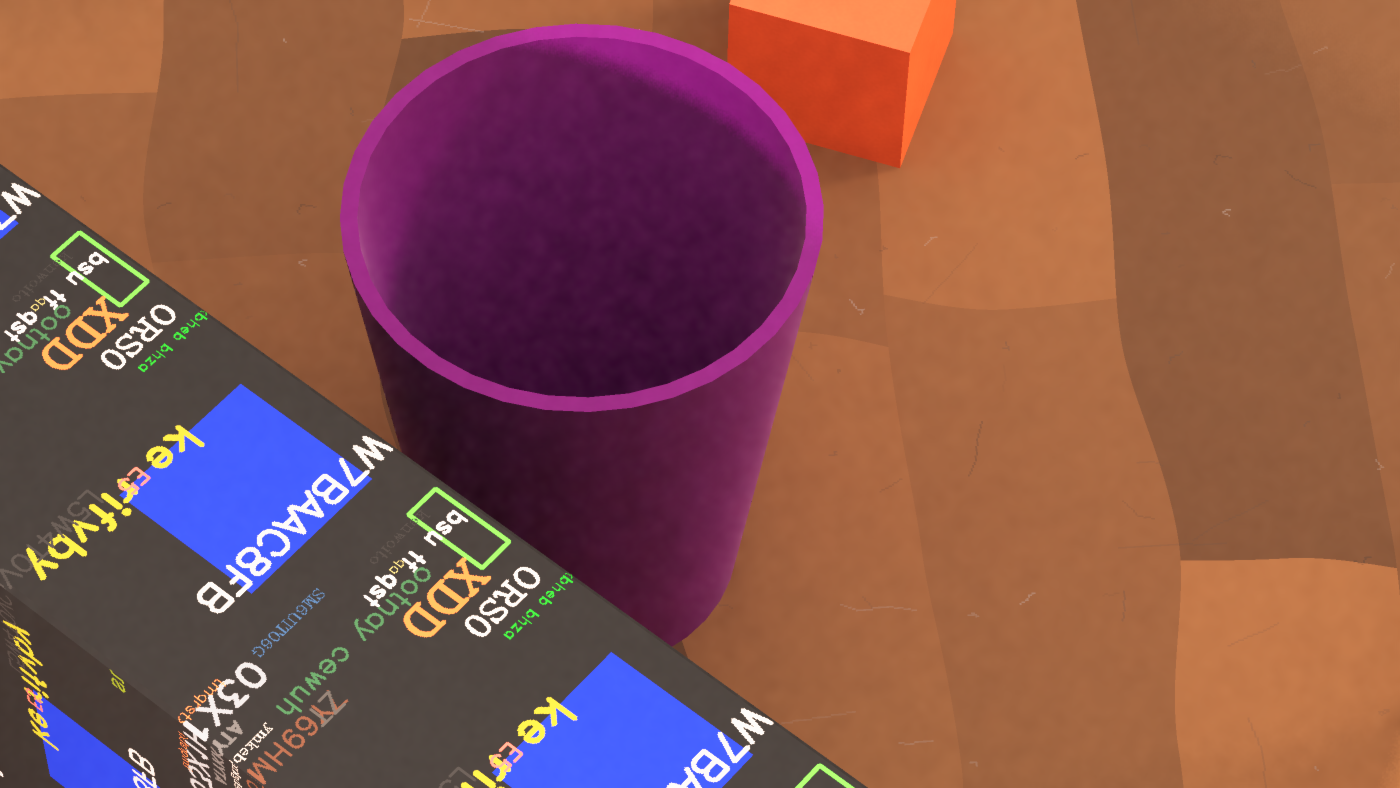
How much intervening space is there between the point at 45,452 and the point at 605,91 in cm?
18.1

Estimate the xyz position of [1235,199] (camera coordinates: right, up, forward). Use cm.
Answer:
(10.9, 4.0, 93.5)

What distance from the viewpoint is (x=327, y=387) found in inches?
35.62

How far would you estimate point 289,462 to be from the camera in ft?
2.23

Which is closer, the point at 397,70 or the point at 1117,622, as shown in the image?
the point at 1117,622

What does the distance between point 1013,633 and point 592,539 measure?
99 mm

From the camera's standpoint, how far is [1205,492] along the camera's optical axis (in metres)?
0.89

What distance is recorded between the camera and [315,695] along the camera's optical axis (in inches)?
25.91

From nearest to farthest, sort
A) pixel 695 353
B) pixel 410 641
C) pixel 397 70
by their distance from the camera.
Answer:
1. pixel 410 641
2. pixel 695 353
3. pixel 397 70

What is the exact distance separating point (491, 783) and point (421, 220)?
203mm

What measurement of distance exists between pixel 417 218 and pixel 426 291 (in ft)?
0.06

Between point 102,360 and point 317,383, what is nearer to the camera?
point 102,360

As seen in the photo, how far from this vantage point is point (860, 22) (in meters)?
0.91

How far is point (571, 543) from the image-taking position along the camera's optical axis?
2.691ft

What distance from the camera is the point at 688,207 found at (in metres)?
0.84

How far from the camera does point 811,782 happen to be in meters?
0.65

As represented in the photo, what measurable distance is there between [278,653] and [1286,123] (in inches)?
13.78

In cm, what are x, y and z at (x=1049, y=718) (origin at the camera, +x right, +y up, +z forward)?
(6.6, -6.1, 86.5)

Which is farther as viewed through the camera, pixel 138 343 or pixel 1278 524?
pixel 1278 524

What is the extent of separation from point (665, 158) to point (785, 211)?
0.03m

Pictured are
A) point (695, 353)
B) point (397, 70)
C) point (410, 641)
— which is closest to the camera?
point (410, 641)

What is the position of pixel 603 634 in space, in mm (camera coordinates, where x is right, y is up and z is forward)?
(-14, -35, 665)

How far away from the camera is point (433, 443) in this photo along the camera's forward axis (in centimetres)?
80.7
